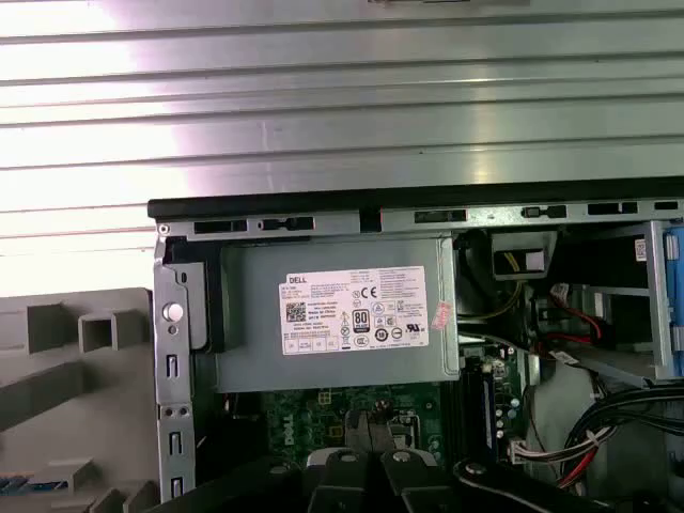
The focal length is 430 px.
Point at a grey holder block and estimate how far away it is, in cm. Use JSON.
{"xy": [114, 330], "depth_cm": 33.2}
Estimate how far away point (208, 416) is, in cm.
23.3
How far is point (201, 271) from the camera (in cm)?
21.1
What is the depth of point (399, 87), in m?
0.388
